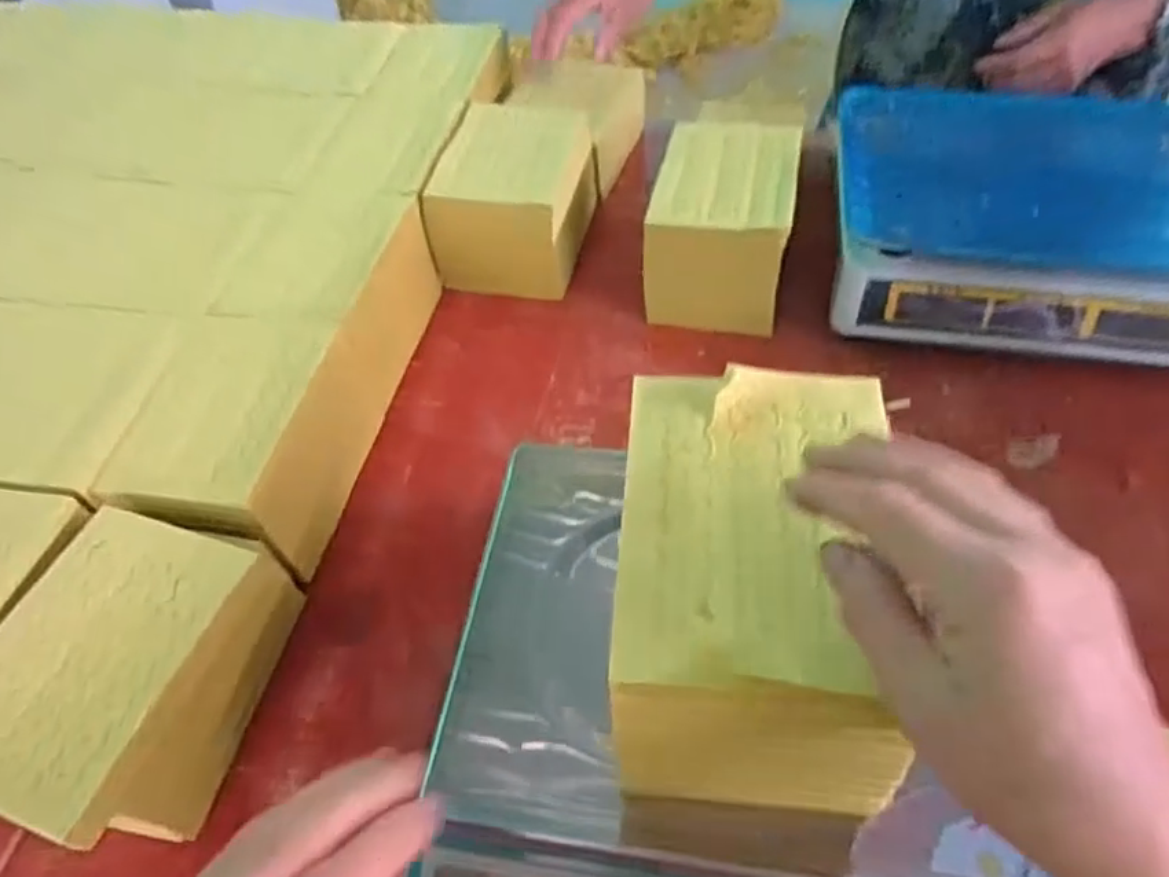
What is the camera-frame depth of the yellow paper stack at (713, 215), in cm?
71.8
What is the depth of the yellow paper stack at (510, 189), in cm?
76.7
